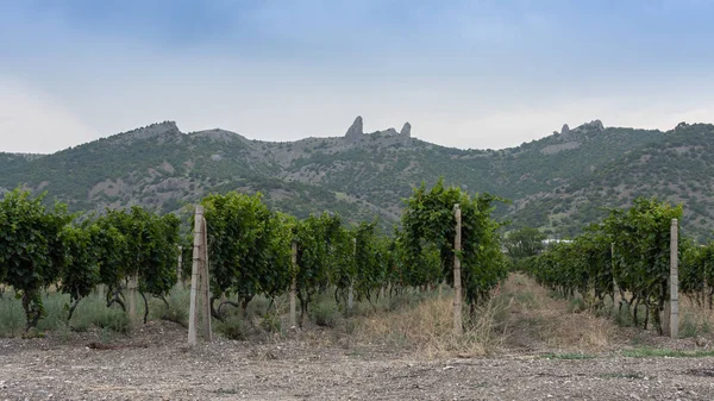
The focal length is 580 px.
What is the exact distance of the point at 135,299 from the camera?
1293 centimetres

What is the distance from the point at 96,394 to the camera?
5.60 meters

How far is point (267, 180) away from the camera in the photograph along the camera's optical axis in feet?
205

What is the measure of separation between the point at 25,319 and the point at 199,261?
425 cm

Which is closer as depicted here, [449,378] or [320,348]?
[449,378]

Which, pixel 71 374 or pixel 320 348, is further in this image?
pixel 320 348

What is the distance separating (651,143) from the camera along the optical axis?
66.9 m

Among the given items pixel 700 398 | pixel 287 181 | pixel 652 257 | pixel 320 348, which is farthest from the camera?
pixel 287 181

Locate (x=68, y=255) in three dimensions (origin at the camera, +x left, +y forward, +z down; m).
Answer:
(5.25, 10.55, 1.00)

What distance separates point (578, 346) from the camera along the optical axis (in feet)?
31.0

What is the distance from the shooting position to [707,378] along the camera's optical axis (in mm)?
5855

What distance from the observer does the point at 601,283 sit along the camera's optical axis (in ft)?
57.7

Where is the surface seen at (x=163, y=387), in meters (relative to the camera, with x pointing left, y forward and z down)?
(2.04, 6.12, 1.97)

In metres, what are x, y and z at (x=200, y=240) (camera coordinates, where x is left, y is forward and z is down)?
(2.52, 9.34, 0.65)

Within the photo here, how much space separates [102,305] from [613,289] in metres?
13.6

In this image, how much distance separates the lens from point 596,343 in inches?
371

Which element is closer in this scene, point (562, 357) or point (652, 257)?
point (562, 357)

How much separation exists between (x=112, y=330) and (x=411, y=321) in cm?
597

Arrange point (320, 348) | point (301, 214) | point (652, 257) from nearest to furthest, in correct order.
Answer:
point (320, 348) < point (652, 257) < point (301, 214)

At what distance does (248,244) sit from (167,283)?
2.94m

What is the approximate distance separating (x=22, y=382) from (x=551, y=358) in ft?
20.7

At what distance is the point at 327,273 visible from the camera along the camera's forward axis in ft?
49.3

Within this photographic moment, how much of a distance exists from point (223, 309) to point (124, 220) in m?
3.03
